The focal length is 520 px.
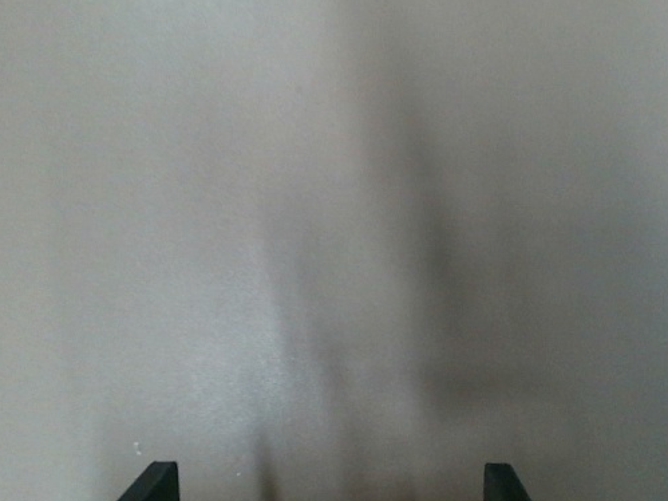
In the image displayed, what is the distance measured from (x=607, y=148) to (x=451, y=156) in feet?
0.274

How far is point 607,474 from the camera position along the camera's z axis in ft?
0.852

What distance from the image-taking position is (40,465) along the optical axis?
0.917ft

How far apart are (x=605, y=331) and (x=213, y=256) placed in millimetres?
213

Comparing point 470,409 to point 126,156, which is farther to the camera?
point 126,156

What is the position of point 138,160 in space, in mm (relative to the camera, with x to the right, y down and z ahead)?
(-104, -48, 287)

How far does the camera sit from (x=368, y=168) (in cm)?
27.9

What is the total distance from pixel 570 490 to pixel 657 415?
6.1 centimetres

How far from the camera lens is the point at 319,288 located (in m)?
0.277

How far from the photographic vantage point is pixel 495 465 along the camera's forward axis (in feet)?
0.453

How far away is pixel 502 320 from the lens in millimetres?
269

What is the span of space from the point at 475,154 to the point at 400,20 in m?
0.083

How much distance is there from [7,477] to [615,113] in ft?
1.247

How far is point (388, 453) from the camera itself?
0.268m

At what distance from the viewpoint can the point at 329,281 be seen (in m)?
0.277

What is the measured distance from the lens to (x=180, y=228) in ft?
0.930

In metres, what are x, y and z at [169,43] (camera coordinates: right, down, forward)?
(-0.088, -0.111, 0.290)

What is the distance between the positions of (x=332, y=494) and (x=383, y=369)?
0.237 ft

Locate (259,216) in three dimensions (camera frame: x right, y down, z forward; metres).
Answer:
(-0.040, -0.018, 0.281)
